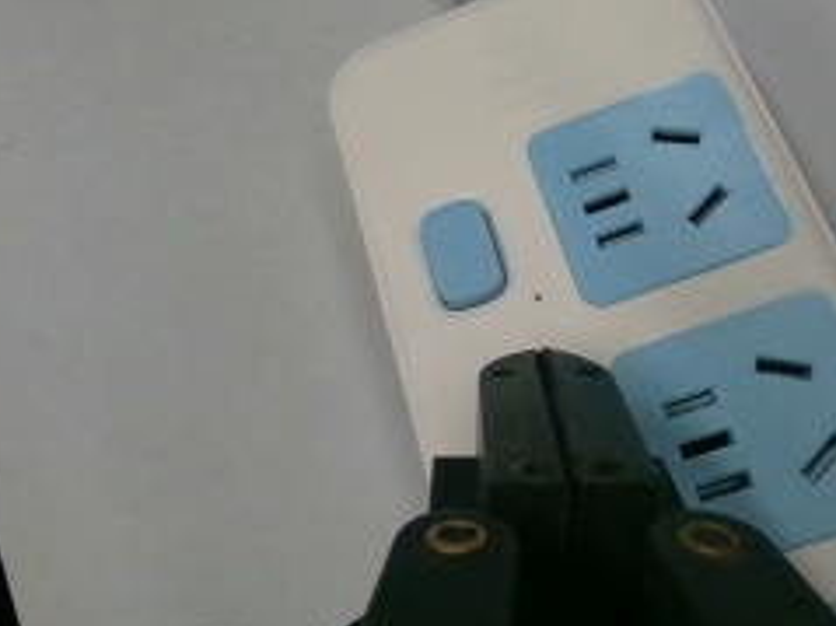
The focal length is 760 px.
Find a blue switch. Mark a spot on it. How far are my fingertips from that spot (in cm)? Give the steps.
Where the fingertips would meet: pixel (520, 400), depth ~ 11.2 cm
Blue switch: pixel (463, 253), depth ~ 12.5 cm
Ahead = object depth - fingertip depth = 12.5 - 11.2 = 1.3 cm
Right of the fingertips ~ -0.8 cm
Down from the fingertips ~ -2.3 cm
Total distance = sqrt(ahead**2 + right**2 + down**2) = sqrt(1.3**2 + (-0.8)**2 + (-2.3)**2) = 2.8 cm
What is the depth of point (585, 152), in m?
0.127
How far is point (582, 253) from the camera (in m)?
0.121
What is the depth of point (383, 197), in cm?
13.4
